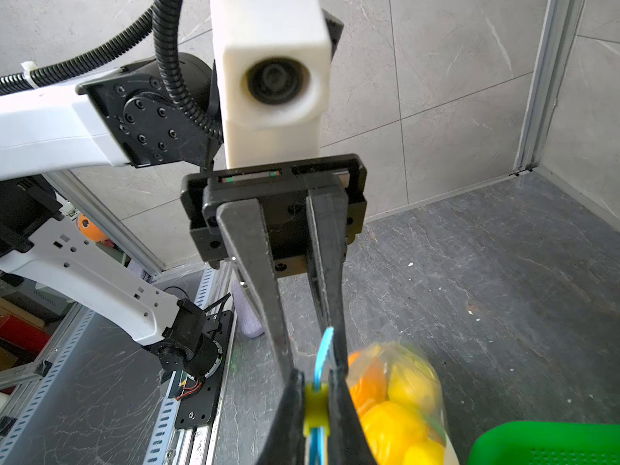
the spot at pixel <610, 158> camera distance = 42.2 centimeters.
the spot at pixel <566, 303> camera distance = 36.6 centimeters.
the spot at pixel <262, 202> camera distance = 13.2 centimeters.
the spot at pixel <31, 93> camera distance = 19.6 centimeters.
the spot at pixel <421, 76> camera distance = 50.2 centimeters.
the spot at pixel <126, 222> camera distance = 69.4 centimeters.
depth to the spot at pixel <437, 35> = 46.4 centimeters.
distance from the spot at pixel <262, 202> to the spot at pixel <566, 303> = 47.9 centimeters.
